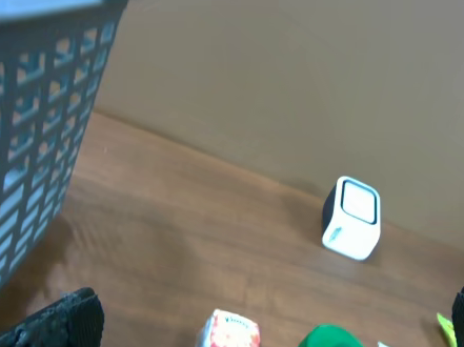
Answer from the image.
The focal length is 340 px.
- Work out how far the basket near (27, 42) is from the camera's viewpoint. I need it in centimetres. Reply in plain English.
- The estimated depth of the basket from the camera is 15.7 cm.
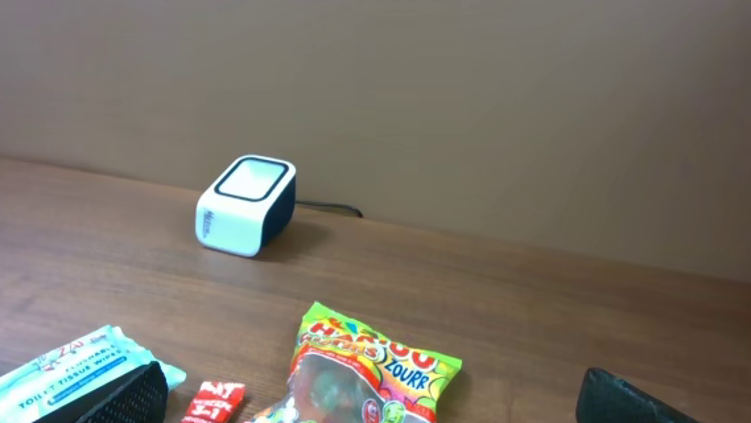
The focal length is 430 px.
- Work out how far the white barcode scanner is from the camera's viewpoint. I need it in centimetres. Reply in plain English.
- The estimated depth of the white barcode scanner from the camera is 49.5 cm.
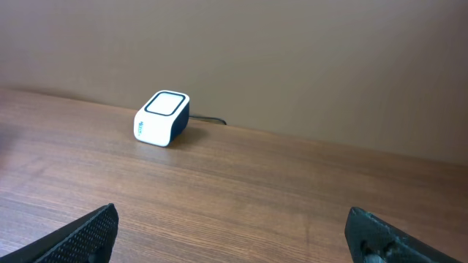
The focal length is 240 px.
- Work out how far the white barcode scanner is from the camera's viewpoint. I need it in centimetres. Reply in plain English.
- The estimated depth of the white barcode scanner from the camera is 49.5 cm.
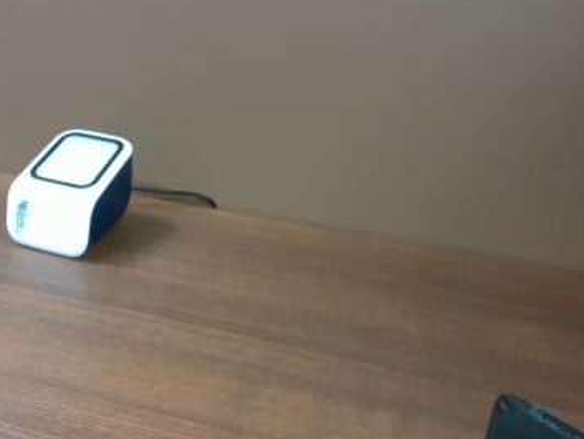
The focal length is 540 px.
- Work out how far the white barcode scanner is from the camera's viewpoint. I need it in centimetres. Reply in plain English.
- The estimated depth of the white barcode scanner from the camera is 49.6 cm.
